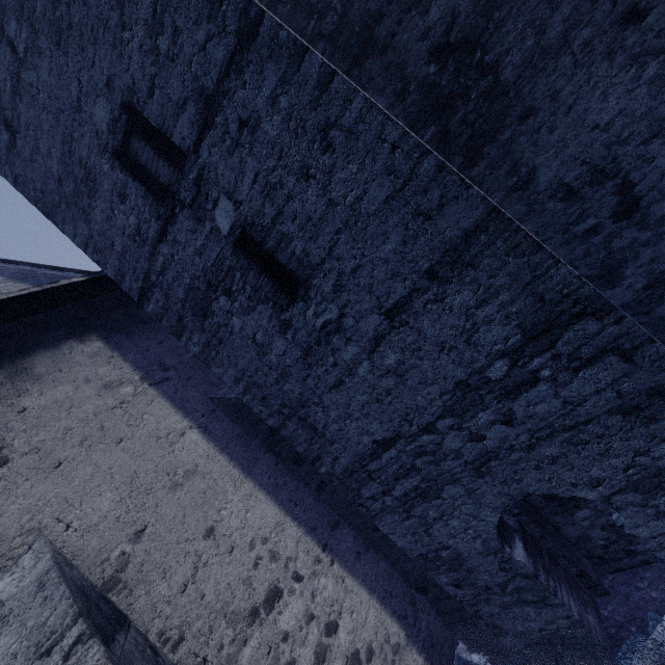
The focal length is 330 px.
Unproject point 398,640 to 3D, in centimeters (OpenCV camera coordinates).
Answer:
(84, 390, 421)

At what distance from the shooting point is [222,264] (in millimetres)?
3537

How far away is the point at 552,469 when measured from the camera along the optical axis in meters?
3.00

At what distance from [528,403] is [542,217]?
2.79 meters

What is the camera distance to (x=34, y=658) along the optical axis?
7.17 feet

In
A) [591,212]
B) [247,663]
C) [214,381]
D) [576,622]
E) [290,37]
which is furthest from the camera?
[214,381]

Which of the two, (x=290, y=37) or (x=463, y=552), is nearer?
(x=290, y=37)

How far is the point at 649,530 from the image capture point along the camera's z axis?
287 centimetres

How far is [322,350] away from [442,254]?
59.3 inches

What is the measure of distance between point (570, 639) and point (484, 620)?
34.4 inches

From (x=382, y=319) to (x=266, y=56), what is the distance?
2.32 meters

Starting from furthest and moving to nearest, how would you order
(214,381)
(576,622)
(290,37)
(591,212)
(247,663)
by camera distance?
(214,381) > (591,212) > (576,622) > (247,663) > (290,37)

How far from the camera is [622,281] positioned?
427 cm

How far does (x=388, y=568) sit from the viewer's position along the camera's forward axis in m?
4.77

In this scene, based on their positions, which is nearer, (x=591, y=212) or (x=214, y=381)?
(x=591, y=212)

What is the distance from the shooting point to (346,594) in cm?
421

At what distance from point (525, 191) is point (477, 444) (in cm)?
330

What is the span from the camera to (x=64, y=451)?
11.5 feet

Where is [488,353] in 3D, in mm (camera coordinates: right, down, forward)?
(1331, 181, 2830)

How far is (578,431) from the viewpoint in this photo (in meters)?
2.79

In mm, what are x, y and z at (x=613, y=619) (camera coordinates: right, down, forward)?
(3114, 3183, 3684)

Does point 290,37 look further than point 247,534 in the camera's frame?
No

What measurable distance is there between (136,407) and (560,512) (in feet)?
17.5
